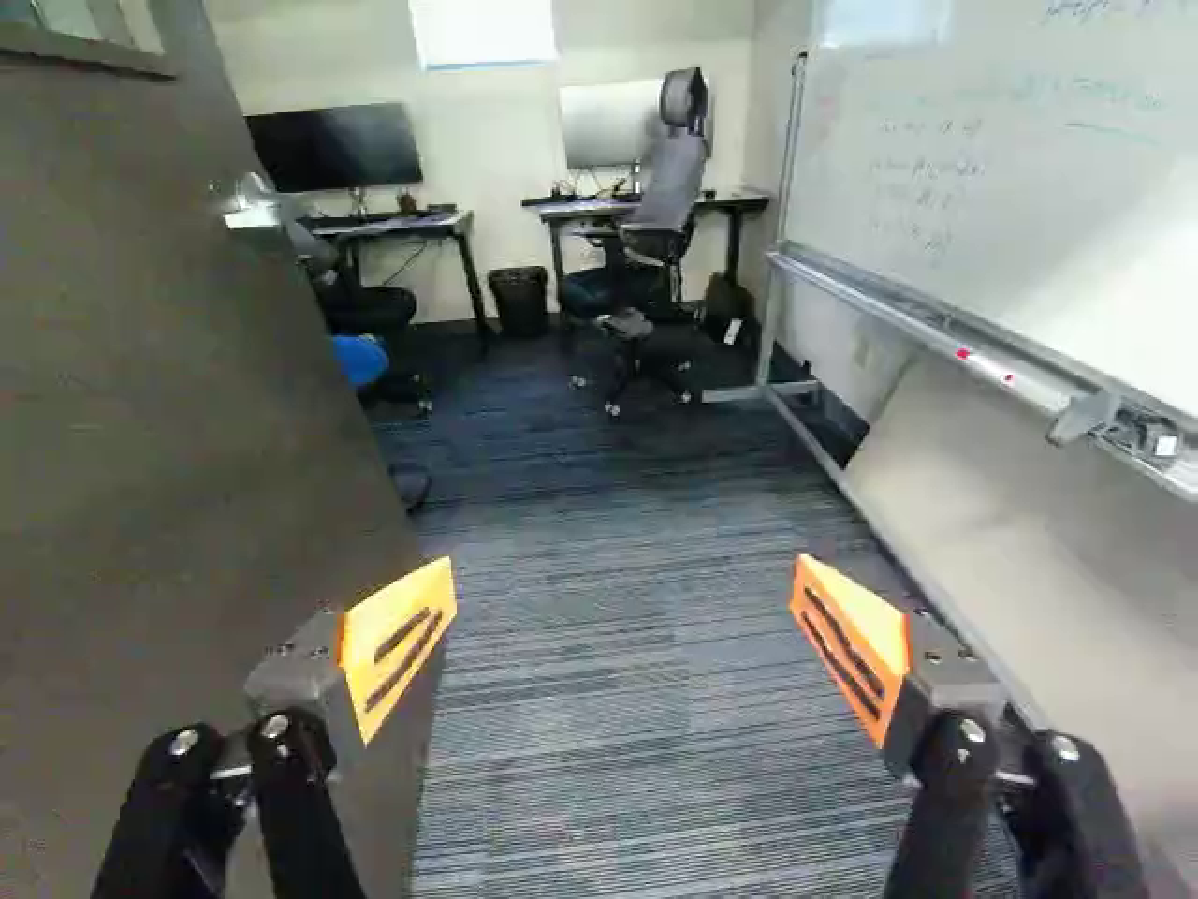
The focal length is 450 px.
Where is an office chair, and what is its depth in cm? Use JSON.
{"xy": [656, 206], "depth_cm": 189.9}
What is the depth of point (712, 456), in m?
1.782
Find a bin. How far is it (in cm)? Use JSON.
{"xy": [519, 300], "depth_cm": 281.7}
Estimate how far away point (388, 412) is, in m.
2.217
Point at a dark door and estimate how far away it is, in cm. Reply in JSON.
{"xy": [169, 469], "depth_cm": 40.2}
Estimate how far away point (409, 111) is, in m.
2.398
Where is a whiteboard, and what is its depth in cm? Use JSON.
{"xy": [1011, 169], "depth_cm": 76.3}
